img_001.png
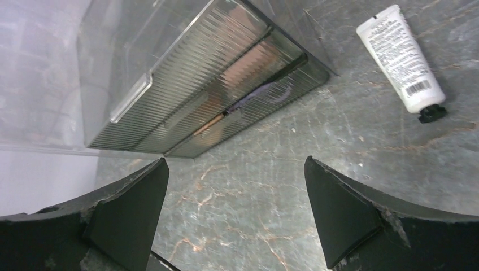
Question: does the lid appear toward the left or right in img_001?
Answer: right

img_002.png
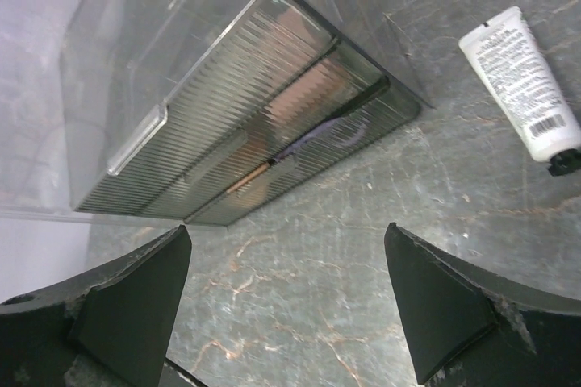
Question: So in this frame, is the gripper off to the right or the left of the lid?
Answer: left

